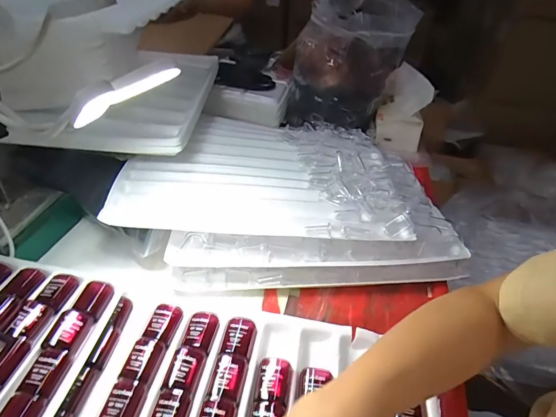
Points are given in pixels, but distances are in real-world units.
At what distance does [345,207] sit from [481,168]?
1245 millimetres

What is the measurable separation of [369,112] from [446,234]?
36.1 cm

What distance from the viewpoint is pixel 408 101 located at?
2.528 ft

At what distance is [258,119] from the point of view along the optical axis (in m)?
0.74

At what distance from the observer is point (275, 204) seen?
1.620 feet

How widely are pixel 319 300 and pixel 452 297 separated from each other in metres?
0.19

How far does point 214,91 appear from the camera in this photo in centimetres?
74.6

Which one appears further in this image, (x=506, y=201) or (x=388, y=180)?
(x=506, y=201)

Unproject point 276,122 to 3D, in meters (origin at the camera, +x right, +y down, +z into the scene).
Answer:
(-0.003, -0.173, 0.747)

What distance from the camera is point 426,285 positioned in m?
0.50

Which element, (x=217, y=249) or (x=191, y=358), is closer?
(x=191, y=358)

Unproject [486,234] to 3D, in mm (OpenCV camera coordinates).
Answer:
(482, 60, 862)

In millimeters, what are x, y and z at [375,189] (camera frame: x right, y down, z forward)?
(133, -26, 511)

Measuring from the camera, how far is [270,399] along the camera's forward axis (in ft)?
1.10

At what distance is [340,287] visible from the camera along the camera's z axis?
490 mm

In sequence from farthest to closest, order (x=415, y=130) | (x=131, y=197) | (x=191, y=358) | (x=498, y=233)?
(x=498, y=233) → (x=415, y=130) → (x=131, y=197) → (x=191, y=358)

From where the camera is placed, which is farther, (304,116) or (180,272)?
(304,116)

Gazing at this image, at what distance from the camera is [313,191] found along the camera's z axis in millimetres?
514

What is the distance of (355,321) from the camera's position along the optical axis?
0.46 meters

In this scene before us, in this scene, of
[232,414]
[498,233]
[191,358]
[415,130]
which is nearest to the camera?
[232,414]

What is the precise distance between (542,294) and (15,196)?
0.63 meters

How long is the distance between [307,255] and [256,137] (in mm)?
254

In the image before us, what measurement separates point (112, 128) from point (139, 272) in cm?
20.3
